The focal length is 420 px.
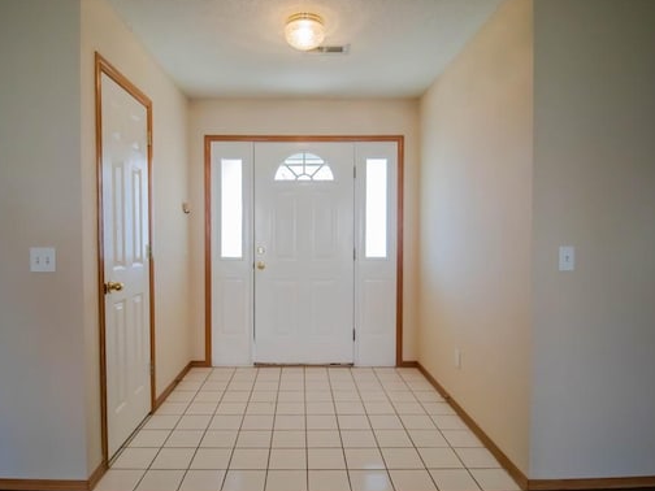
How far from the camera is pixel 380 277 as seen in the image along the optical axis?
12.4 ft

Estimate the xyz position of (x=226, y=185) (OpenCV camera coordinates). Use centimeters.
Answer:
(-91, -54, 366)

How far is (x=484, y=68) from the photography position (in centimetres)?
246

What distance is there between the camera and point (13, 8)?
179cm

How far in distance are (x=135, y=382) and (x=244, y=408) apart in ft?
2.51

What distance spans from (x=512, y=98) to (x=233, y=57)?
1731 millimetres

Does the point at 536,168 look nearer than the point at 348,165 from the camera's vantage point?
Yes

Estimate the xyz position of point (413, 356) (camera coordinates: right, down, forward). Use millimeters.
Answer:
(766, 999, 3811)

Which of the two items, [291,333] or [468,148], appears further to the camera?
[291,333]

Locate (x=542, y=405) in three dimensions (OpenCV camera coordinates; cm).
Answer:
(99, 75, 202)

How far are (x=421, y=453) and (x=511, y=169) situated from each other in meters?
1.58

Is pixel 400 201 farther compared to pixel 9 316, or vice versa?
pixel 400 201

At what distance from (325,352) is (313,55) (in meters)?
2.45

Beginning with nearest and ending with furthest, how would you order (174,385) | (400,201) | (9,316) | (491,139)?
(9,316) < (491,139) < (174,385) < (400,201)

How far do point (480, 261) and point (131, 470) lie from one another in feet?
7.25

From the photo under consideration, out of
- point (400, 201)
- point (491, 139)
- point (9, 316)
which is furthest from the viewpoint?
point (400, 201)

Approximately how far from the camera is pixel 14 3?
179 centimetres

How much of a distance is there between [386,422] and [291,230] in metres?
1.77

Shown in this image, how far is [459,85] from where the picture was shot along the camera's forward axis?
2.83 metres

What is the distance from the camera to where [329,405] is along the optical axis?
9.53 ft

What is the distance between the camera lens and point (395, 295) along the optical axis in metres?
3.79

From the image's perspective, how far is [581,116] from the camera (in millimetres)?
1994

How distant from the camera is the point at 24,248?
183 centimetres
